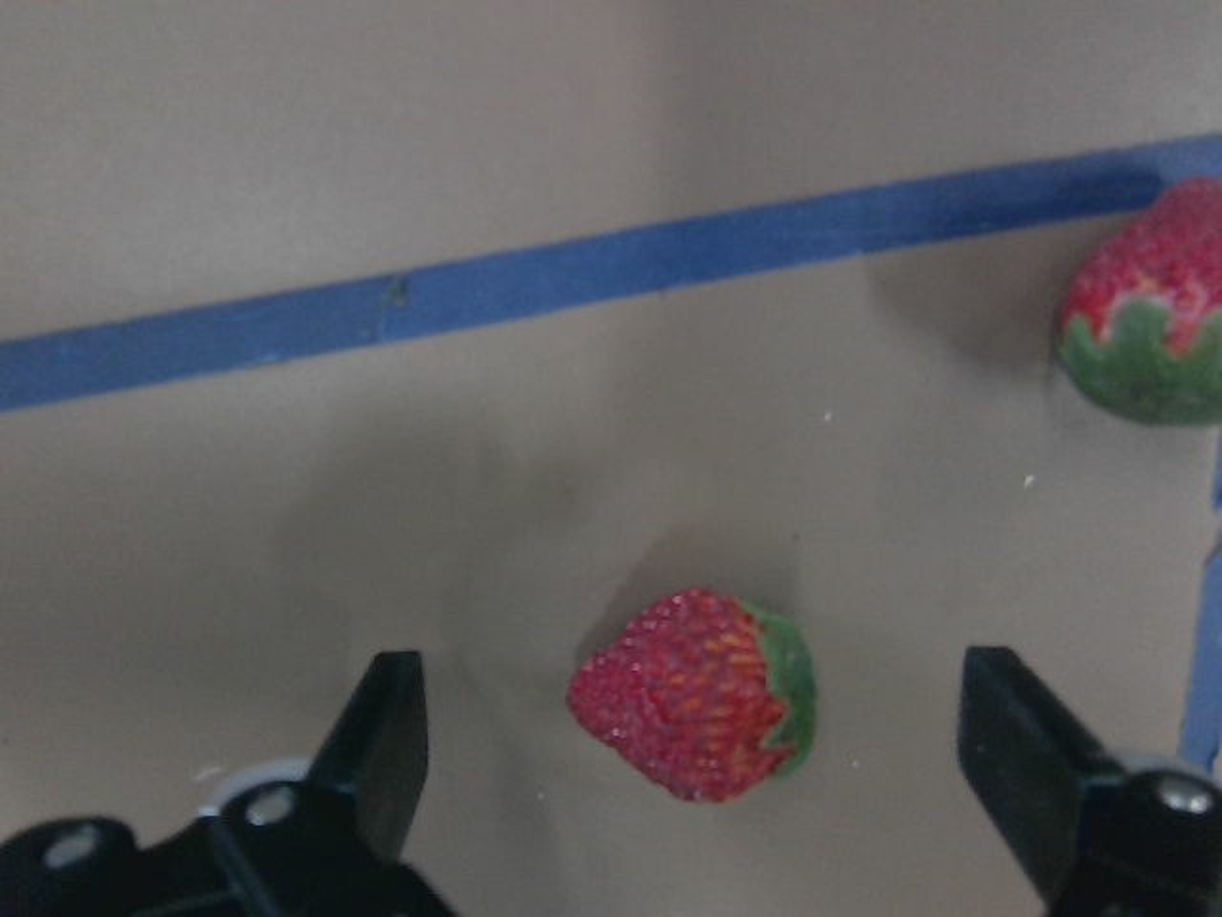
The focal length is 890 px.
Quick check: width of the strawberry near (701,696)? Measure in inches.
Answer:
1.2
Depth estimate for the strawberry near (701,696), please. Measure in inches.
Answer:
5.1
